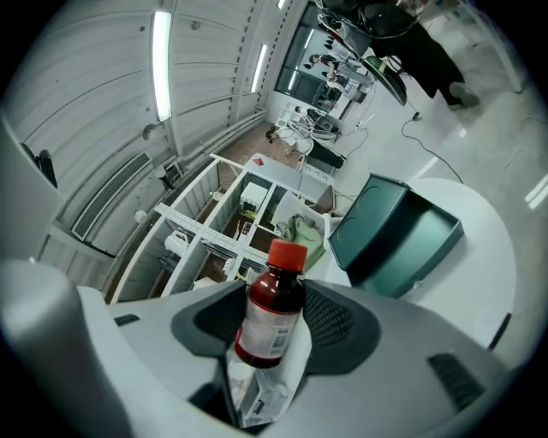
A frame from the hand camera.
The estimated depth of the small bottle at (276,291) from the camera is 0.3 feet.
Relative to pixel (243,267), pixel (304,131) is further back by 1.5 feet.
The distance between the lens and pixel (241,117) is 10.7 feet.
